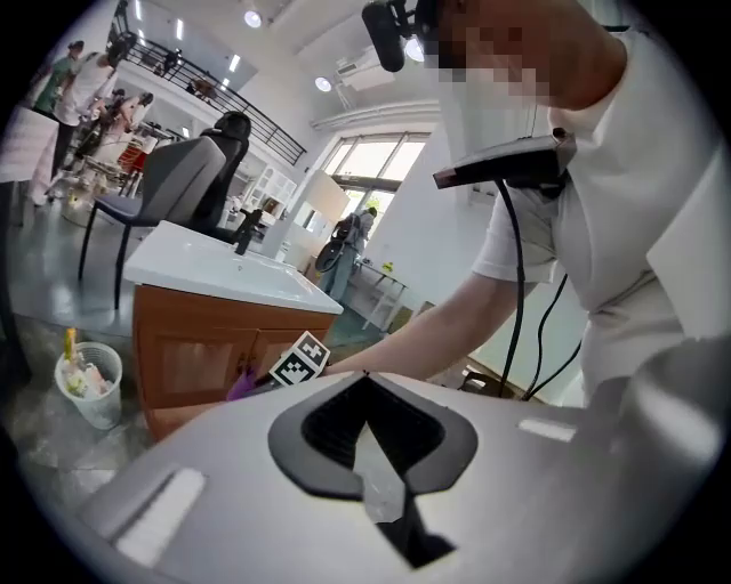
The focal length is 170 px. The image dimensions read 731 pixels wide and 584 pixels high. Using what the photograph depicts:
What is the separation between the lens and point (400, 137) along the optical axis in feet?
11.747

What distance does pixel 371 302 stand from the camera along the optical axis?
2721 mm

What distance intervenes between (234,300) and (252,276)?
0.990ft

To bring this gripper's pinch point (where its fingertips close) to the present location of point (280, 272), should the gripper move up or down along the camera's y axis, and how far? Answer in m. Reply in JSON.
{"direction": "up", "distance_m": 0.132}

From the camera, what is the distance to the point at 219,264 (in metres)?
0.494

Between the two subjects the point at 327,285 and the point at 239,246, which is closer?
the point at 239,246

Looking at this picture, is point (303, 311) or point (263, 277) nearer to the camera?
point (303, 311)

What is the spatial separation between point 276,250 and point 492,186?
366.8 cm

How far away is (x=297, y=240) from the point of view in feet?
10.166

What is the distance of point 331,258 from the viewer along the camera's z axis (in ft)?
7.159

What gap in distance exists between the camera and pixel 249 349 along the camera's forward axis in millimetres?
422

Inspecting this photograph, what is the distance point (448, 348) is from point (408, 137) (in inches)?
206.45

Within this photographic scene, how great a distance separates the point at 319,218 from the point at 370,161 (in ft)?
7.407

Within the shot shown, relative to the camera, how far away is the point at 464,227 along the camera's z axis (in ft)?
7.874

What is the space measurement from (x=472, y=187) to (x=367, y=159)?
3037mm

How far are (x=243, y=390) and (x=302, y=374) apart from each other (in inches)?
6.70

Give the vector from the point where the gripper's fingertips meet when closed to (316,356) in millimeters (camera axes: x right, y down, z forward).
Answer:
(-90, 63, 174)

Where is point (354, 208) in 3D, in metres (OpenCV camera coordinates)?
(-0.219, -1.963, 3.876)

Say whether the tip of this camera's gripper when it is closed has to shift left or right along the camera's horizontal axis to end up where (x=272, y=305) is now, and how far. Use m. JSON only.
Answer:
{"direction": "left", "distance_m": 0.249}

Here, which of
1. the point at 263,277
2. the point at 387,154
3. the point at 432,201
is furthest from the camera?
the point at 387,154

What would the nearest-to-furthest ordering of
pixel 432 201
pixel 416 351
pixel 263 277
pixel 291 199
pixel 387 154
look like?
1. pixel 416 351
2. pixel 263 277
3. pixel 432 201
4. pixel 387 154
5. pixel 291 199

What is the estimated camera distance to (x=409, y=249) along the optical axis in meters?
2.796

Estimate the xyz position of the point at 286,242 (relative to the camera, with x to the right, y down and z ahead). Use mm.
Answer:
(-1420, -876, 2935)

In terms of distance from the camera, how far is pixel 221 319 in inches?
12.86

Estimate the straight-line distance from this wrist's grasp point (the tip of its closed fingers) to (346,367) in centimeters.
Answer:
20.4

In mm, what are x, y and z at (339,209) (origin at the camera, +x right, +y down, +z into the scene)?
(-500, -1688, 3372)

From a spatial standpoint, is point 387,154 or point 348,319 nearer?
point 348,319
